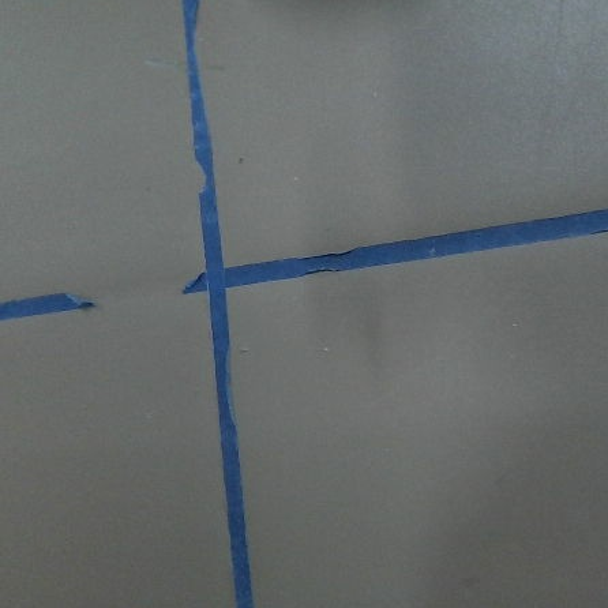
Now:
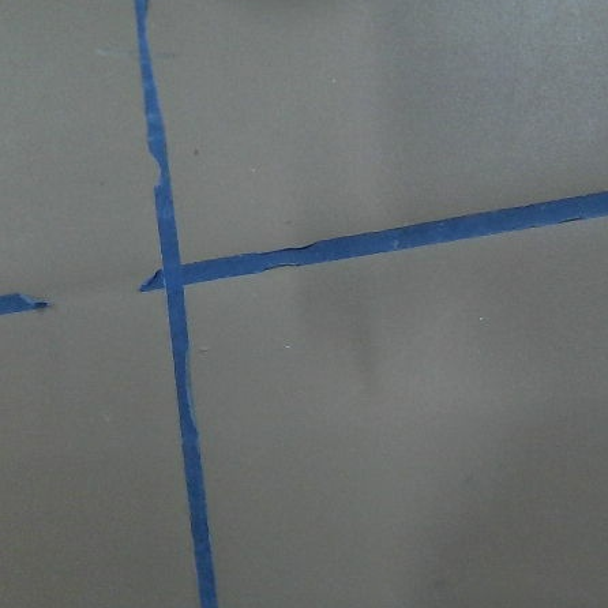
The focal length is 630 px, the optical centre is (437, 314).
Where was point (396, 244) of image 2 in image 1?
[432, 252]
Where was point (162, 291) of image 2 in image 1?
[205, 293]
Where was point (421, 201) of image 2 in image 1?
[458, 210]
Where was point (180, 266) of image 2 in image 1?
[223, 269]
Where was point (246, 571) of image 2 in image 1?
[280, 566]
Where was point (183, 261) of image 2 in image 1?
[226, 264]
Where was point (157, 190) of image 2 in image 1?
[202, 196]
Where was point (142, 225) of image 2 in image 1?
[187, 230]
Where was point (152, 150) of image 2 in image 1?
[197, 158]
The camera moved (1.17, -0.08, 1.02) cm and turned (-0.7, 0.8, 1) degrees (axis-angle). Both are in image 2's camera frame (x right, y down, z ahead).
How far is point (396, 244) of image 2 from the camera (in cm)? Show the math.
Same point in image 1: (432, 252)
Lens distortion: small
With the camera's turn undone = (432, 252) rotated by (0.7, -0.8, -1) degrees = (422, 244)
Parallax in x = 422 - 396 = 26 px
Pixels from centre = 422 - 437 = -15 px
Depth = (focal length × move right - pixels from centre × move ahead) / parallax = (630 × 1.17 - (-15) × 1.02) / 26 = (737.1 - (-15.3)) / 26 = 752.4 / 26 = 28.9 cm
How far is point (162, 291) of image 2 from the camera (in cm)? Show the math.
Same point in image 1: (205, 293)
Lens distortion: small
With the camera's turn undone = (205, 293) rotated by (0.7, -0.8, -1) degrees = (194, 289)
Parallax in x = 194 - 162 = 32 px
Pixels from centre = 194 - 437 = -243 px
Depth = (focal length × move right - pixels from centre × move ahead) / parallax = (630 × 1.17 - (-243) × 1.02) / 32 = (737.1 - (-247.86)) / 32 = 984.96 / 32 = 30.8 cm
